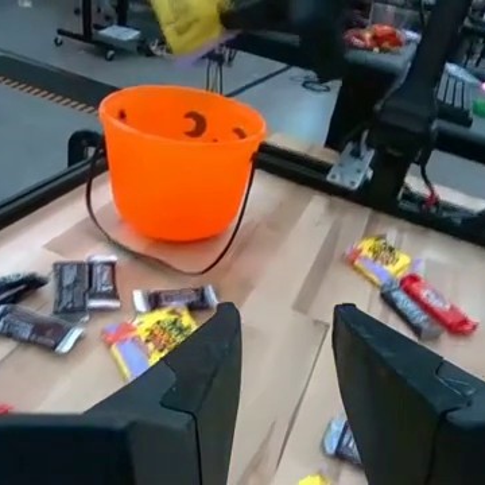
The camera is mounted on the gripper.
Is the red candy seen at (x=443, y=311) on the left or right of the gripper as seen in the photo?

Right

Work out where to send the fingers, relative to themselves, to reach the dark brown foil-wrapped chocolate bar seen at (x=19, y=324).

Left by 8.0 inches; down by 5.1 inches; forward by 8.8 inches

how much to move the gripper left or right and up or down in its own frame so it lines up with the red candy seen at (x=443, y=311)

Right by 8.0 inches; down by 6.9 inches

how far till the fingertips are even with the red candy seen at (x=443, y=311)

13.0 inches

